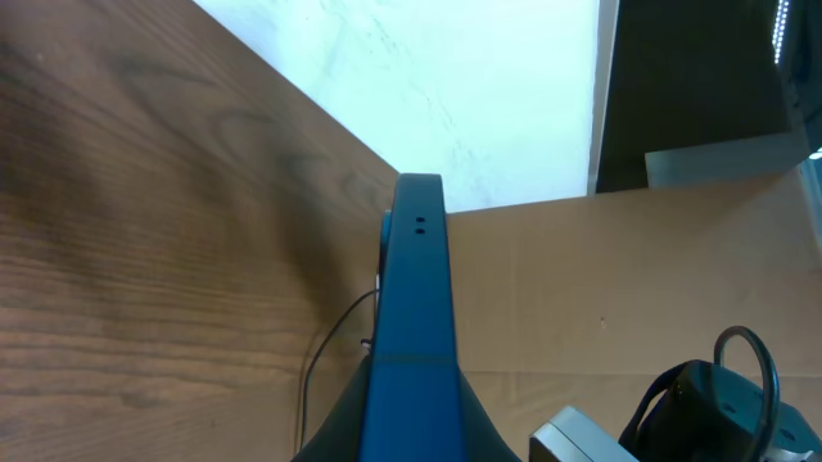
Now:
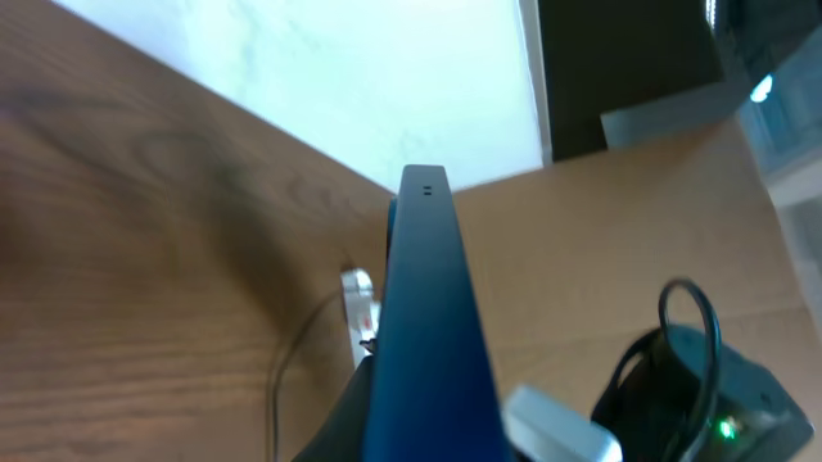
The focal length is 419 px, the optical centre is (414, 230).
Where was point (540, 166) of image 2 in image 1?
[583, 194]
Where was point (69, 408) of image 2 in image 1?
[129, 361]
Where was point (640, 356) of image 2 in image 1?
moved
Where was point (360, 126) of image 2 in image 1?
[417, 132]
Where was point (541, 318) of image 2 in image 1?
[564, 348]
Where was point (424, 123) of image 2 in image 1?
[479, 137]
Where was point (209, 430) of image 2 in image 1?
[243, 405]
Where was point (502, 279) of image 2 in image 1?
[530, 302]
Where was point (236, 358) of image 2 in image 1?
[275, 340]
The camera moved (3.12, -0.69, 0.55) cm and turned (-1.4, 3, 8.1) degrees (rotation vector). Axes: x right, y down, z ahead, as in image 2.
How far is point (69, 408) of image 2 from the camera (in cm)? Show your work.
In image 1: (129, 361)
Lens distortion: small
Corrected for the turn = (129, 361) rotated by (1.4, -3, -8.1) degrees = (120, 396)
Parallax in x = 120 - 69 = 51 px
Pixels from centre = 120 - 414 = -294 px
Depth = (focal length * move right - pixels from centre * move ahead) / parallax = (419 * 3.12 - (-294) * 0.55) / 51 = (1307.28 - (-161.7)) / 51 = 1468.98 / 51 = 28.8 cm
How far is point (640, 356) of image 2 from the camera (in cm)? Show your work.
In image 1: it moved, so can't triangulate
Estimated depth ≈ 22.2 cm
